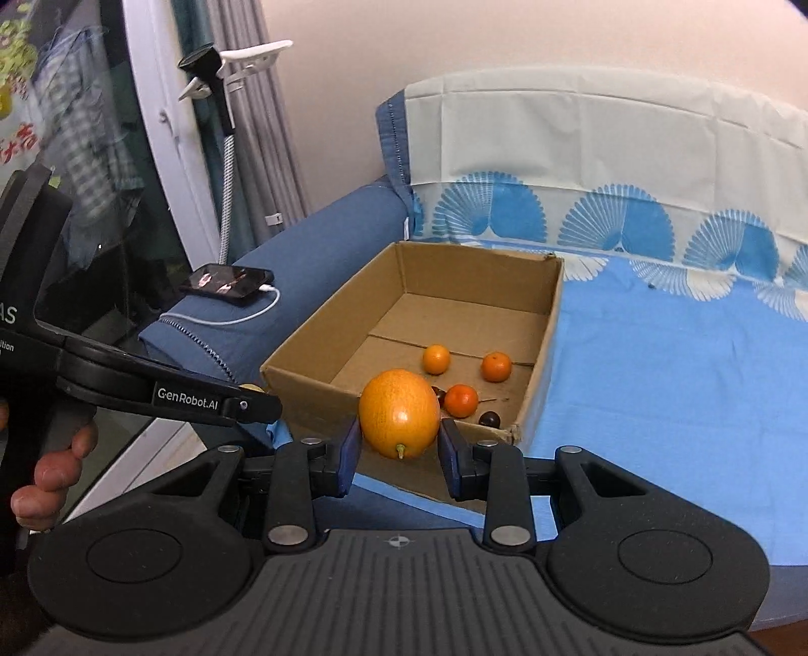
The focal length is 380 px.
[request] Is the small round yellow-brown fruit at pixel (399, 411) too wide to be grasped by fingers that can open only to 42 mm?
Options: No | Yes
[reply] No
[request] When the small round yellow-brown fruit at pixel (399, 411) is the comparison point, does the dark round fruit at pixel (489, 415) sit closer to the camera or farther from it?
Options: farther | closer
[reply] farther
